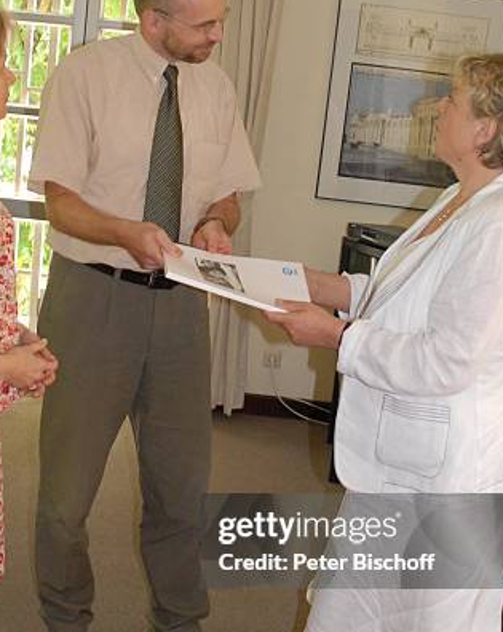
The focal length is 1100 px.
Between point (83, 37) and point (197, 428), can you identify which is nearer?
point (197, 428)

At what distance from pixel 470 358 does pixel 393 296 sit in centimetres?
22

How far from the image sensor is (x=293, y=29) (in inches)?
211

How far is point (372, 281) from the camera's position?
2335 millimetres

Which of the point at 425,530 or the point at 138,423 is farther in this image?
the point at 138,423

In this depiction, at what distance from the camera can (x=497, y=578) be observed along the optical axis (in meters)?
2.17

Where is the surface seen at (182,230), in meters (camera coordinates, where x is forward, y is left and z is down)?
(2.73, 0.17, -0.21)

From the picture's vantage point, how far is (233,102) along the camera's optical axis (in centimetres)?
287

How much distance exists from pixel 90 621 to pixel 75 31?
357 cm

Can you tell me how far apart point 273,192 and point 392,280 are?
3.38 meters

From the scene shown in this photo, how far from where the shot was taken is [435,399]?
2.05 metres

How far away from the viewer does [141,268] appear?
257 cm

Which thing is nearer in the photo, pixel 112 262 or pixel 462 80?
pixel 462 80

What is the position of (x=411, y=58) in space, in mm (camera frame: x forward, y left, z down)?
(5323, -754, -1218)

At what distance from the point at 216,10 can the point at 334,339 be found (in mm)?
874

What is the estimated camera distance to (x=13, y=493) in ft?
13.3

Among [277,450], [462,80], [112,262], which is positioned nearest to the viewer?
[462,80]

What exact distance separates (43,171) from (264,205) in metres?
2.98

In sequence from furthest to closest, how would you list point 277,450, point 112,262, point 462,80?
point 277,450 > point 112,262 > point 462,80

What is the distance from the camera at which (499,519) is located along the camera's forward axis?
2.18m

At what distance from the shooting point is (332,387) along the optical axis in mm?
5531

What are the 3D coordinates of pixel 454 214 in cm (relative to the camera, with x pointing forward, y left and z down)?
(209, -38, -19)

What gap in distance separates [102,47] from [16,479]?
2.09m
